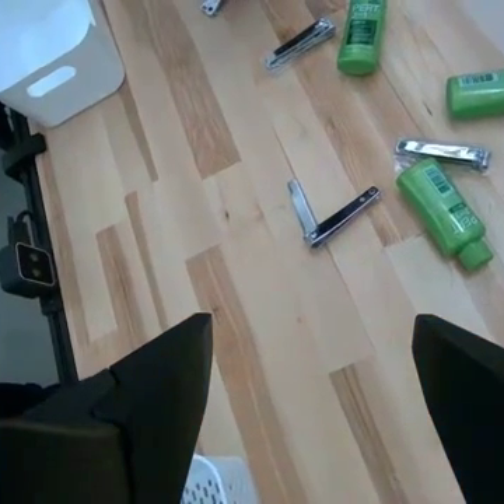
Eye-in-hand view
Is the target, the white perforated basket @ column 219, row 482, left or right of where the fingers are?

left

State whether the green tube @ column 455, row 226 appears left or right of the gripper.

right

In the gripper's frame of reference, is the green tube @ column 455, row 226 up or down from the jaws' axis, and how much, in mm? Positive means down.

50

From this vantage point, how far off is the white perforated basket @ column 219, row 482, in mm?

346

